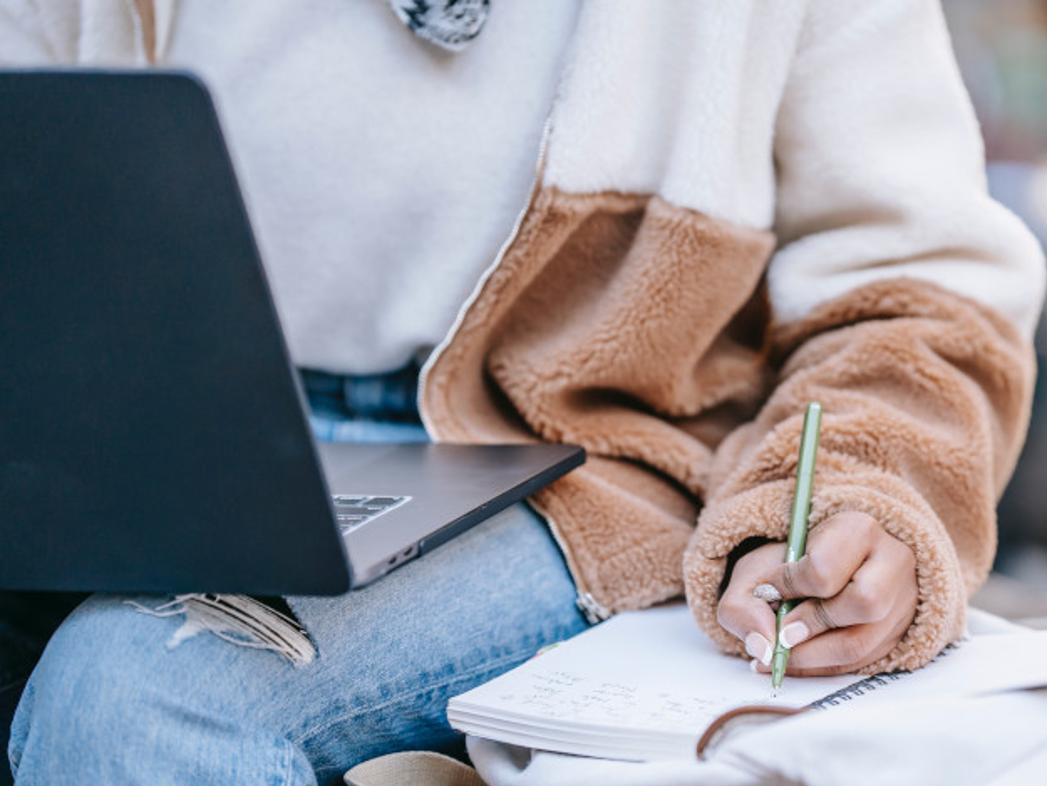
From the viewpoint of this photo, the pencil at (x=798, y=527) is 0.96 m away.
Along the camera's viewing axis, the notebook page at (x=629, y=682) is 0.94 m out.
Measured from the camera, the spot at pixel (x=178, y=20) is 1.11 m away.
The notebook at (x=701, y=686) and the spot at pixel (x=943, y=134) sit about 0.37 m from each other.
